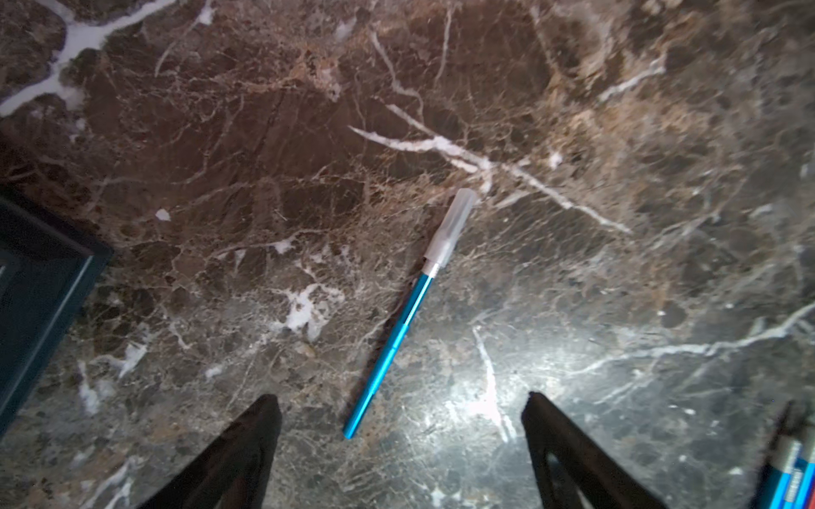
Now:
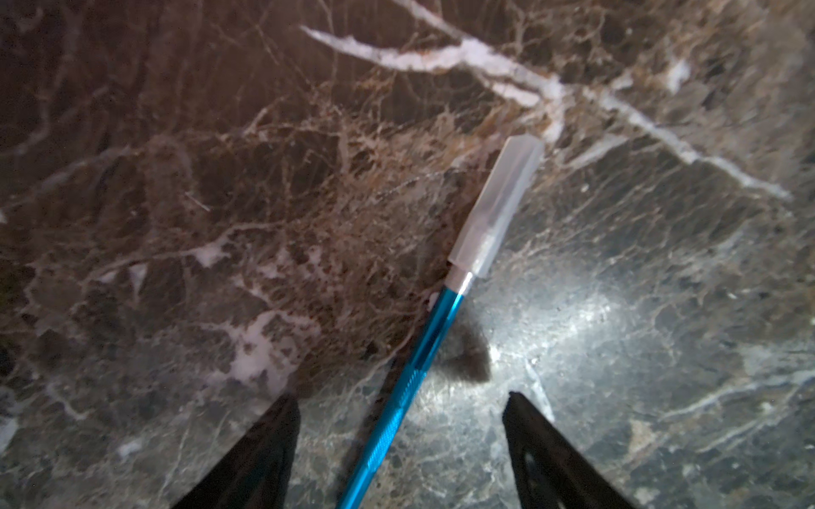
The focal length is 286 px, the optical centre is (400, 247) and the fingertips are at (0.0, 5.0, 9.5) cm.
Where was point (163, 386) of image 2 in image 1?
[242, 329]
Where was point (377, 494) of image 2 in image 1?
[373, 419]
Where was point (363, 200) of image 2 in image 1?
[375, 219]
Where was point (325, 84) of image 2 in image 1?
[359, 155]
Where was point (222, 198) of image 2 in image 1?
[295, 214]
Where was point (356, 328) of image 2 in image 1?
[366, 298]
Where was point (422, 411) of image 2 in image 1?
[405, 358]
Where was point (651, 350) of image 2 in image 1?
[555, 326]
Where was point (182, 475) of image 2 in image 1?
[244, 395]
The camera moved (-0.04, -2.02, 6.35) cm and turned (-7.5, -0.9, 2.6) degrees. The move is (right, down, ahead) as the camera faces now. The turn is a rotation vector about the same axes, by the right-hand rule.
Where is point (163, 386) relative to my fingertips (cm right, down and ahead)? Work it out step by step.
Same point in image 1: (242, 329)
Lens distortion: small
With the camera's turn undone = (242, 329) rotated by (7.5, 0.9, -2.6) degrees = (255, 296)
Parallax in x = 255 - 163 = 92 px
Pixels from centre = 255 - 400 = -145 px
Depth = (focal length × move right - pixels from centre × move ahead) / parallax = (286 × (-0.04) - (-145) × 6.35) / 92 = (-11.44 - (-920.75)) / 92 = 909.31 / 92 = 9.9 cm
Right of the camera ≈ -8.2 cm
Down from the camera ≈ 4.5 cm
From the fingertips = (right, down, depth) - fingertips = (-8.2, 4.5, 9.9) - (0.0, 5.0, 9.5) = (-8.2, -0.5, 0.4) cm
Between the fingers? no
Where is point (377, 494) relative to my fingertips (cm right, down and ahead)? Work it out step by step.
Same point in image 1: (373, 419)
Lens distortion: small
With the camera's turn undone = (373, 419) rotated by (7.5, 0.9, -2.6) degrees = (386, 372)
Parallax in y = 372 - 494 = -122 px
Pixels from centre = 372 - 247 = 125 px
Depth = (focal length × move down - pixels from centre × move ahead) / parallax = (286 × (-2.02) - 125 × 6.35) / (-122) = (-577.72 - 793.75) / (-122) = -1371.47 / (-122) = 11.2 cm
Right of the camera ≈ -0.9 cm
Down from the camera ≈ 9.1 cm
From the fingertips = (right, down, depth) - fingertips = (-0.9, 9.1, 11.2) - (0.0, 5.0, 9.5) = (-0.9, 4.1, 1.7) cm
Between the fingers? no
